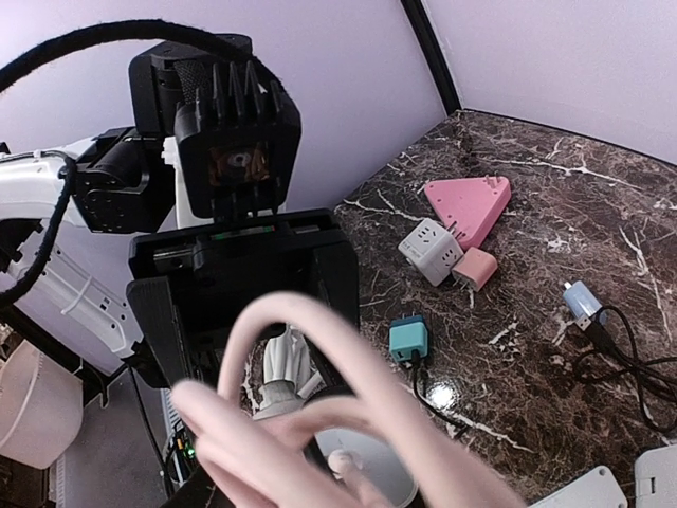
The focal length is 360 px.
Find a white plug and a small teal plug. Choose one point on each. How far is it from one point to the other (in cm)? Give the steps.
White plug: at (431, 248), depth ≈ 42.2 cm
Small teal plug: at (407, 332), depth ≈ 39.8 cm
Difference across the image ≈ 10.2 cm
Depth difference = 42.2 − 39.8 = 2.4 cm
Total distance = √(difference across the image² + depth difference²) = √(10.2² + 2.4²) = 10.5 cm
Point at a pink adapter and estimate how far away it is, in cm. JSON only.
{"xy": [469, 205], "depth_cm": 47.8}
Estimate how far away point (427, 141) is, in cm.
70.1
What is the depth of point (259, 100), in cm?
9.0
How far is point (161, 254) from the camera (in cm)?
15.1
